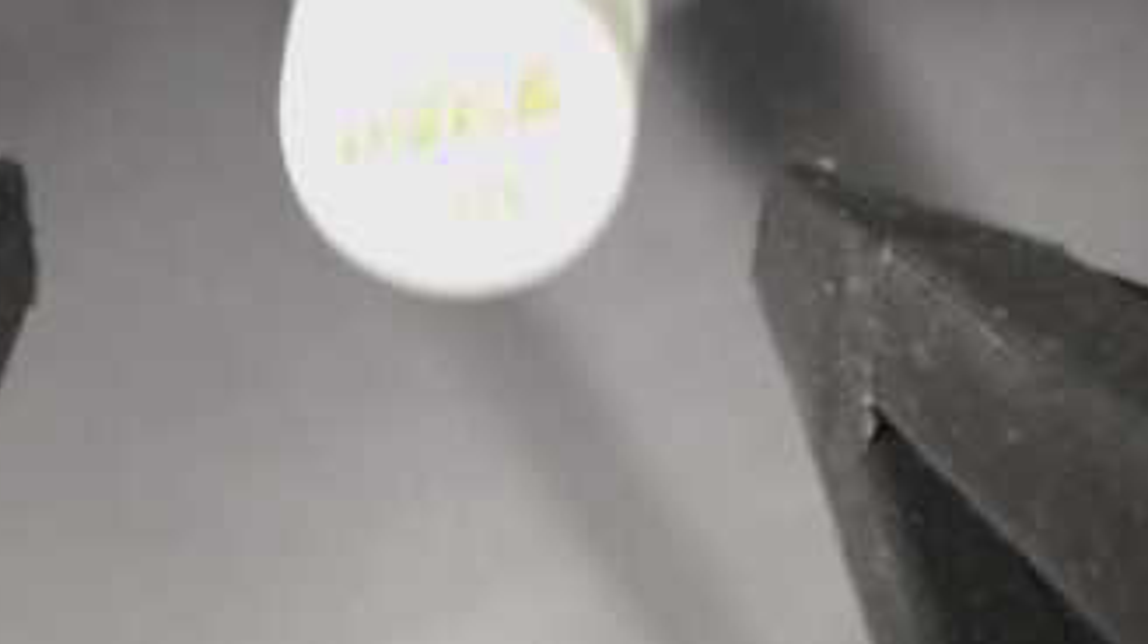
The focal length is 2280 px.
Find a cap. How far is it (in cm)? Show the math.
Position in the image: (467, 40)
Edges: (289, 44), (637, 84)
Span in the image = sqrt((637 - 289)**2 + (84 - 44)**2) = 350 px
True span ~ 3.1 cm
Distance from the camera = focal length * true span / span in the image = 2280 * 3.1 / 350 = 20.2 cm
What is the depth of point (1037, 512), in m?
0.115
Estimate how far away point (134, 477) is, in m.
0.459
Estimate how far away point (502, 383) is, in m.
0.439
